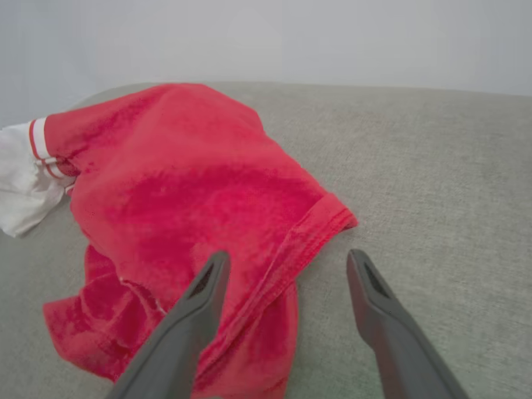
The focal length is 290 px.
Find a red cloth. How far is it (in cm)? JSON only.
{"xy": [133, 147], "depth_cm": 17.7}
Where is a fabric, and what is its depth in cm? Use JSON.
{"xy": [493, 184], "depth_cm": 20.5}
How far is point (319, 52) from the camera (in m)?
0.505
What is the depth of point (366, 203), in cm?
21.0
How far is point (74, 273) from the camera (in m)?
0.219
